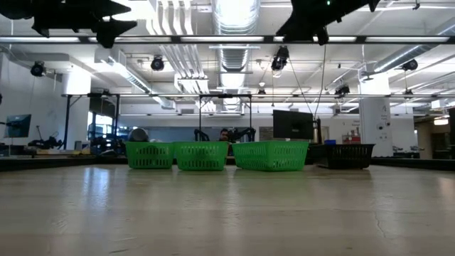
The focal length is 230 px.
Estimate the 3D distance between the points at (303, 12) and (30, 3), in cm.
55.9
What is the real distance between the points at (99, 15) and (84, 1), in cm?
4.8
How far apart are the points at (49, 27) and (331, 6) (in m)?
0.651
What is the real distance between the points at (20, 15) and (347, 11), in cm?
69.4
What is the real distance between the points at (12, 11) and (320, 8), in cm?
64.9
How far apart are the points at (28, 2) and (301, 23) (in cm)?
57.7
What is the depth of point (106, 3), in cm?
53.1
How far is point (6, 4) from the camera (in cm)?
45.3
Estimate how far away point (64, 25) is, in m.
0.542
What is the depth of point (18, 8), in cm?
46.1
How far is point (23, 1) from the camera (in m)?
0.456
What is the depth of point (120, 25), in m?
0.598
